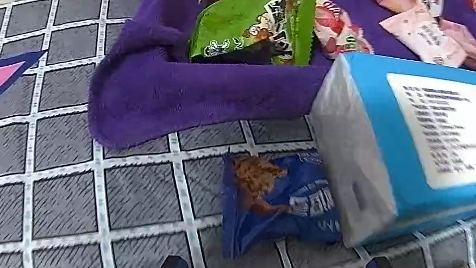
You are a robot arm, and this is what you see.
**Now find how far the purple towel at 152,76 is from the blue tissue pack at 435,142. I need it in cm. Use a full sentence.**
Between the blue tissue pack at 435,142 and the purple towel at 152,76, the distance is 14.0 centimetres.

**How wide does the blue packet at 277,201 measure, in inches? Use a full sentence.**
The width of the blue packet at 277,201 is 2.2 inches.

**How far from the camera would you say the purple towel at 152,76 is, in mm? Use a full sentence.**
The camera is separated from the purple towel at 152,76 by 149 millimetres.

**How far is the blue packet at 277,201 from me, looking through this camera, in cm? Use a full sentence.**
The distance from the camera to the blue packet at 277,201 is 15.8 centimetres.

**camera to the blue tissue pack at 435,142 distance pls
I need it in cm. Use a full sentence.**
Looking through the camera, the blue tissue pack at 435,142 is about 14.8 centimetres away.

